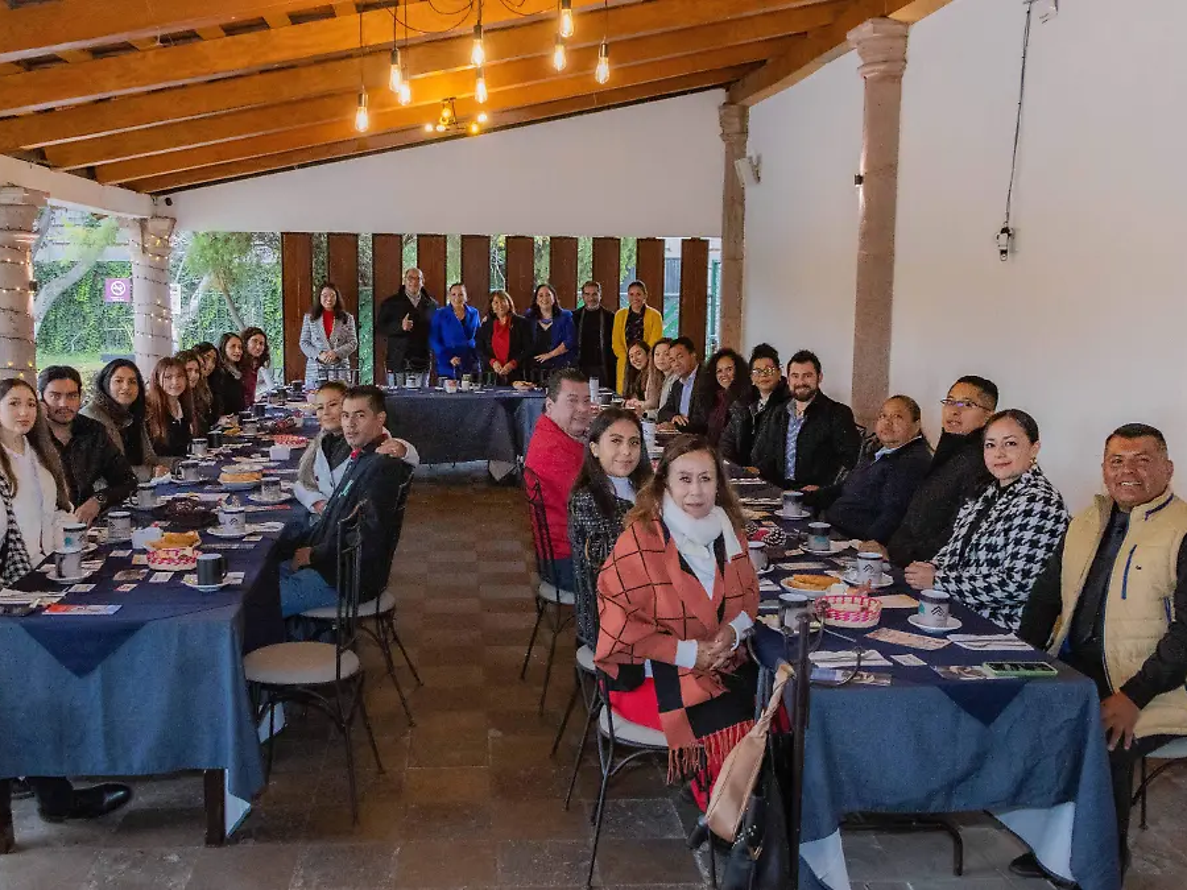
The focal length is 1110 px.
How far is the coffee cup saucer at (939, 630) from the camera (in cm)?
317.4
